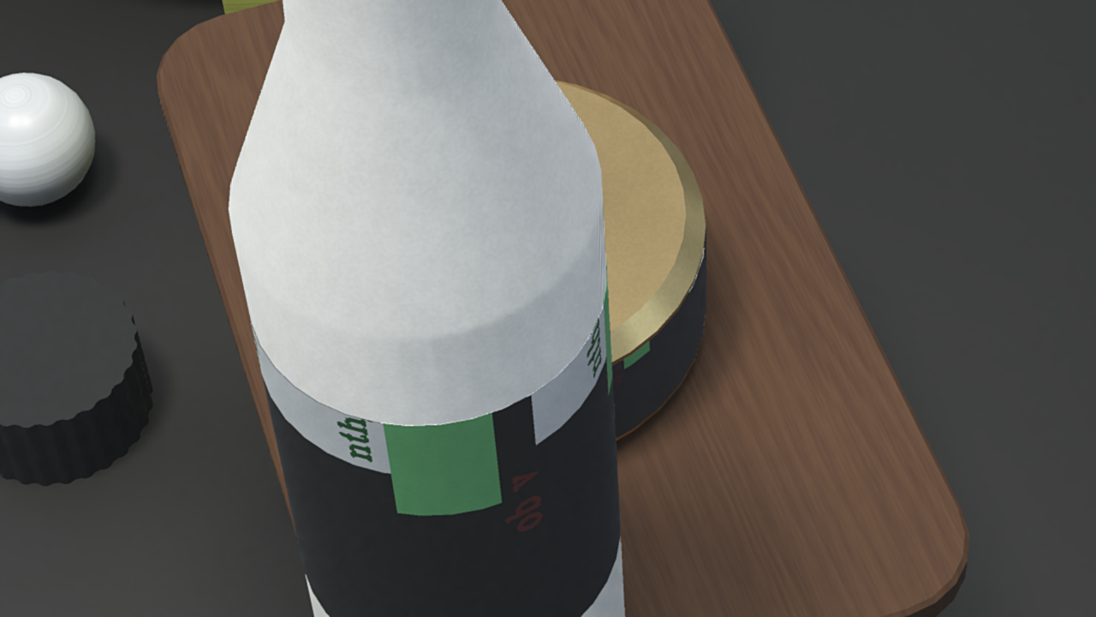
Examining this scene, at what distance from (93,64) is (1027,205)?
0.29 m

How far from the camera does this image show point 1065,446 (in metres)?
0.79

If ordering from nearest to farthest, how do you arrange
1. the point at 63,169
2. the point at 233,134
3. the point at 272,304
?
the point at 272,304, the point at 233,134, the point at 63,169

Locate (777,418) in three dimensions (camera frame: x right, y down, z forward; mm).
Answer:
(48, 23, 594)

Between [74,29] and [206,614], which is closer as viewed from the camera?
[206,614]

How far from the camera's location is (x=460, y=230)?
42.9 cm

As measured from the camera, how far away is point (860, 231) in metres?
0.84

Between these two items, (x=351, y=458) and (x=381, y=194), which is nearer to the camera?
(x=381, y=194)

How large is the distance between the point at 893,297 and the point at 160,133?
0.760 feet

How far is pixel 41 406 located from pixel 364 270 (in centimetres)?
36.6

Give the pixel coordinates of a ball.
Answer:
(42, 140)

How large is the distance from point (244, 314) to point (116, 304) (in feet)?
0.62

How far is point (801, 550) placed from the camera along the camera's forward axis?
0.57 meters

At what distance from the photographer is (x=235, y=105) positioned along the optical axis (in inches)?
25.85

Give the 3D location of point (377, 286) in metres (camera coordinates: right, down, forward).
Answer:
(-0.026, -0.003, 0.433)

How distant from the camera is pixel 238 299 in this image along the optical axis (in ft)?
2.04

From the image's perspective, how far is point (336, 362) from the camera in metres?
0.45

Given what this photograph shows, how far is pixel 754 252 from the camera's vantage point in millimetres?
622
